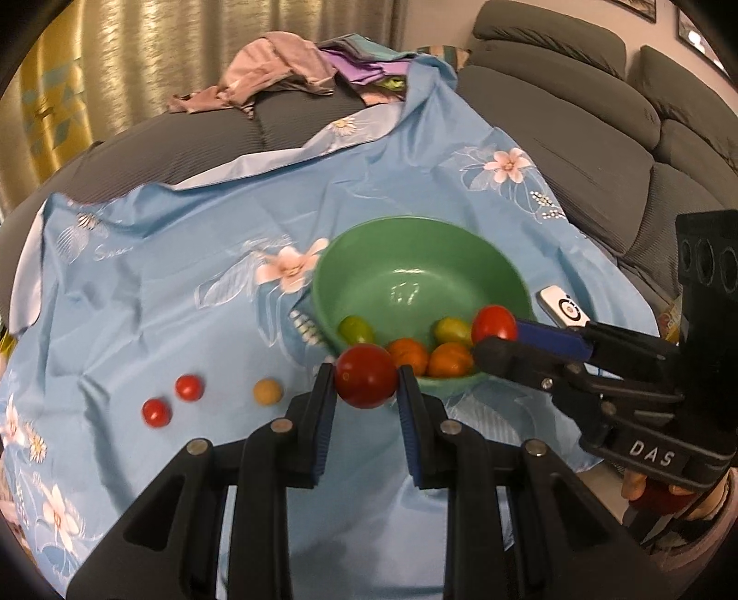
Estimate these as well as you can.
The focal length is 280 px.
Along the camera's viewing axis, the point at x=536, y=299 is 0.352 meters out.
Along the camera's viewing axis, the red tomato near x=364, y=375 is 0.105 meters out.
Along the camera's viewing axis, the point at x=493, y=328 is 0.129 meters out.
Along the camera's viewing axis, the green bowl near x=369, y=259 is 0.324 meters out.
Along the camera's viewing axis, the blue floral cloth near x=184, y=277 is 0.332 meters out.
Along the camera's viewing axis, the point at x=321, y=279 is 0.255 meters out.
